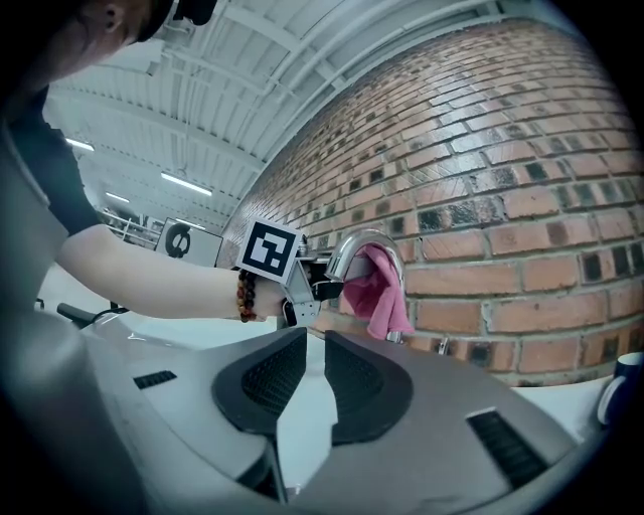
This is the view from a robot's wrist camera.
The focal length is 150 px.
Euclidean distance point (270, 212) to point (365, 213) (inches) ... 32
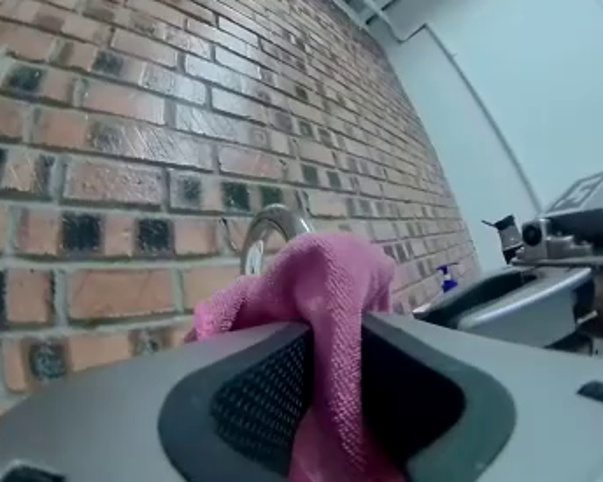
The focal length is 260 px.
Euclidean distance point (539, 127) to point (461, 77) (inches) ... 21
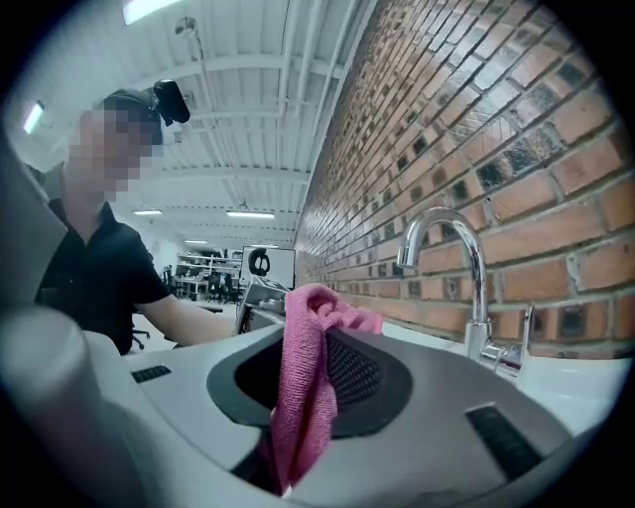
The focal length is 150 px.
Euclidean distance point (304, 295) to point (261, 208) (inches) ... 163
